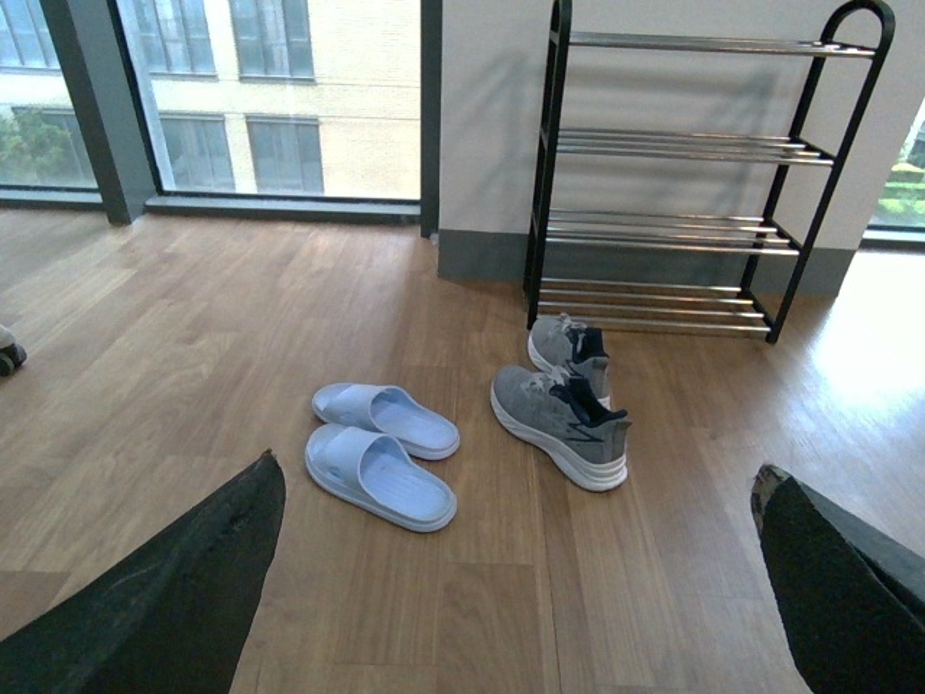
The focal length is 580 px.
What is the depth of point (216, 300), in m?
1.313
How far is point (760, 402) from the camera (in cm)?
96.5
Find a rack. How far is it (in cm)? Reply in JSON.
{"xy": [583, 300], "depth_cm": 129.4}
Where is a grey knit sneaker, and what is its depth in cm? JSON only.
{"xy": [554, 412], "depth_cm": 83.8}
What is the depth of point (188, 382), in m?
1.019
